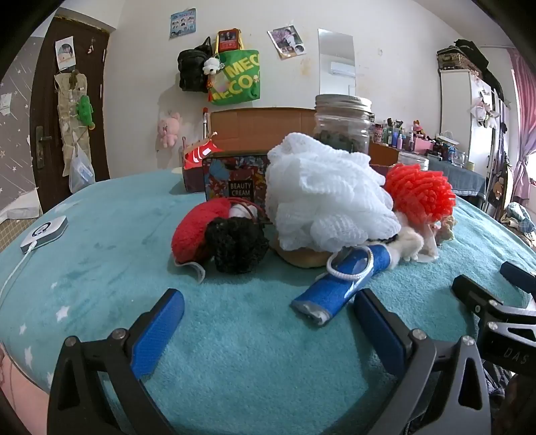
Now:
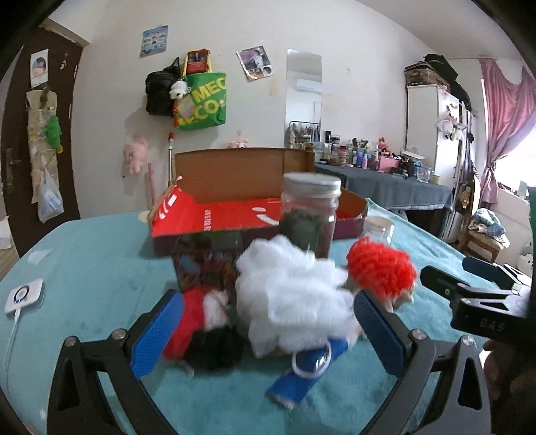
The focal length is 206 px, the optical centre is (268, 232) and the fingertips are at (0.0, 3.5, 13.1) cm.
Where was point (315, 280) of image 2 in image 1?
[350, 161]
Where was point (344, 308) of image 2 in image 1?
[383, 204]
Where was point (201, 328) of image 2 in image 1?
[221, 217]
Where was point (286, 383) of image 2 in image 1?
[317, 291]
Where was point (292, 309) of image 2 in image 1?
[326, 179]
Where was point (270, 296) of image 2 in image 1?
[302, 162]
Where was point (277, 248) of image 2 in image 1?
[309, 138]
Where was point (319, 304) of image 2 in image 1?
[356, 183]
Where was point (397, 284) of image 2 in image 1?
[437, 205]
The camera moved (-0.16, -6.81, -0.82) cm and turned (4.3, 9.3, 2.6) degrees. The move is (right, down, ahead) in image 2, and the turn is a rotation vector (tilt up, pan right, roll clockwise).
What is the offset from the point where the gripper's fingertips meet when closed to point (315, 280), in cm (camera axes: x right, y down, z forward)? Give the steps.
In image 1: (350, 161)
Lens distortion: too large to triangulate
Depth: about 13.2 cm
Right of the camera: about 3.1 cm
Down from the camera: about 3.3 cm
From the fingertips = (right, down, depth) - fingertips = (3.1, 3.3, 13.2) - (0.0, 3.5, 13.1) = (3.1, -0.2, 0.1) cm
Would closing now pinch that exact spot? maybe
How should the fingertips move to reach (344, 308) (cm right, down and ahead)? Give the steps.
In image 1: (383, 204)
Lens distortion: too large to triangulate
Depth: about 13.8 cm
Right of the camera: about 5.6 cm
Down from the camera: about 5.7 cm
From the fingertips = (right, down, depth) - fingertips = (5.6, 5.7, 13.8) - (0.0, 3.5, 13.1) = (5.6, 2.2, 0.7) cm
Would closing now pinch that exact spot? no
